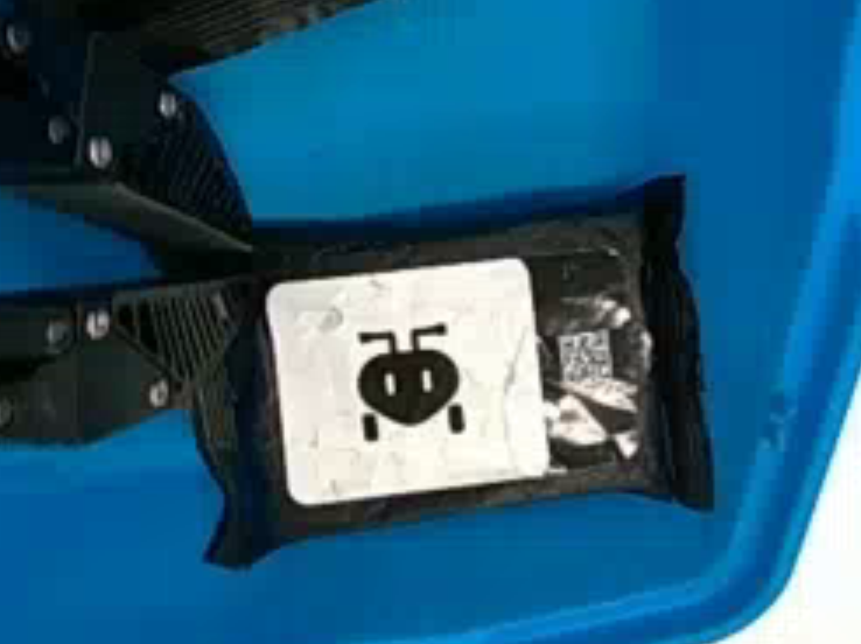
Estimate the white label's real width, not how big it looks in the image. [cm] 6.3 centimetres.
